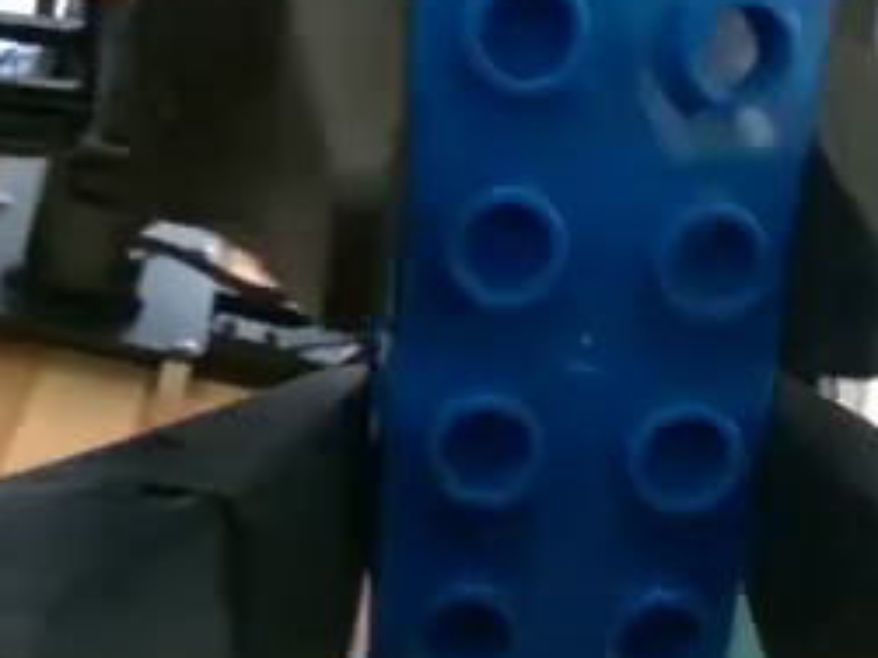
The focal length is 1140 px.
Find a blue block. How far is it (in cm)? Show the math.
Location: (620, 47)
Edges: (398, 299), (778, 332)
Apparent size = √((778 - 398)² + (332 - 299)²) = 381 px
Physical size ≈ 3.0 cm
Depth = focal length · physical size / apparent size = 1140 · 3.0 / 381 = 9.0 cm
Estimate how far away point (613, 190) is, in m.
0.088
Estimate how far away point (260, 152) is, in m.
0.132
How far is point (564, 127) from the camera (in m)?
0.087
